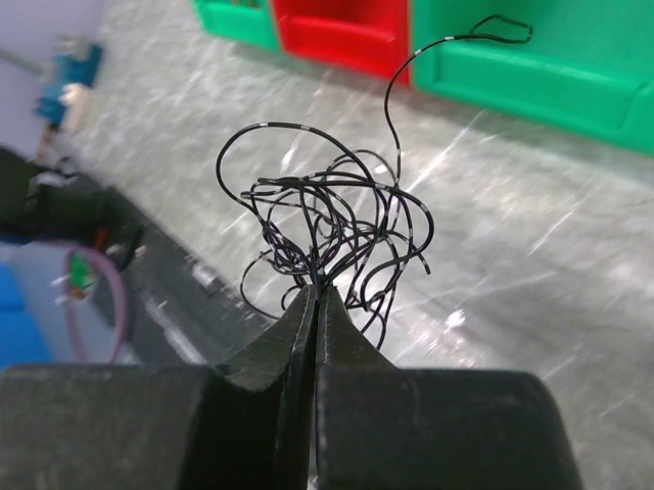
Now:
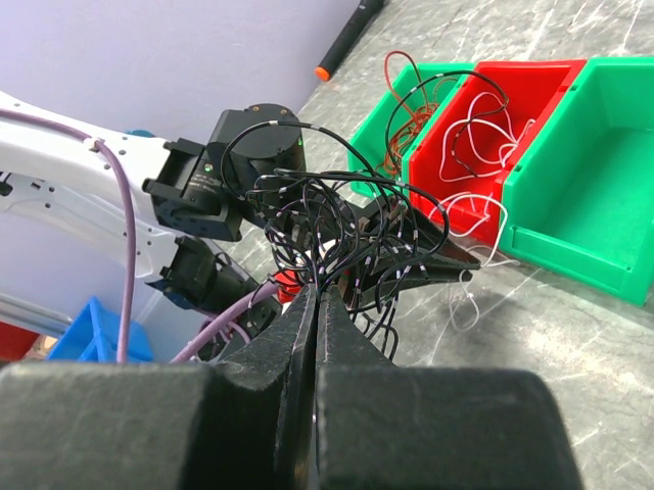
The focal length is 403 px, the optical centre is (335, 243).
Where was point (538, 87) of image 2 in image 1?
out of view
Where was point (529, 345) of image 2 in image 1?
[470, 239]
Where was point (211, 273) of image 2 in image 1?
[38, 190]
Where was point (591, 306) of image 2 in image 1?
[562, 163]
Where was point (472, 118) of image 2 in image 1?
out of view
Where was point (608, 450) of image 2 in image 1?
[589, 386]
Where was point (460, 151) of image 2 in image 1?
out of view
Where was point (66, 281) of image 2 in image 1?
out of view
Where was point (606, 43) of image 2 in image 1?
out of view
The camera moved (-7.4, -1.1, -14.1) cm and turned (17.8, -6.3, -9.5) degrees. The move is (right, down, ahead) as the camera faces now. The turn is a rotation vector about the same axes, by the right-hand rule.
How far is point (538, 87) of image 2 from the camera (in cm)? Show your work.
Same point in image 1: out of view, so can't triangulate
Depth by eye ≈ 40.7 cm
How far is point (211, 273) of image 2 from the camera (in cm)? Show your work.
Same point in image 1: (38, 190)
Lens distortion: small
Corrected for the turn = (38, 190) rotated by (-17.8, 6.3, 9.5) degrees = (105, 274)
Parallax in x = 105 - 211 = -106 px
Pixels from centre = 105 - 335 = -230 px
Depth = (focal length * move right - pixels from centre * move ahead) / parallax = (403 * (-7.4) - (-230) * (-14.1)) / (-106) = (-2982.2 - 3243) / (-106) = -6225.2 / (-106) = 58.7 cm
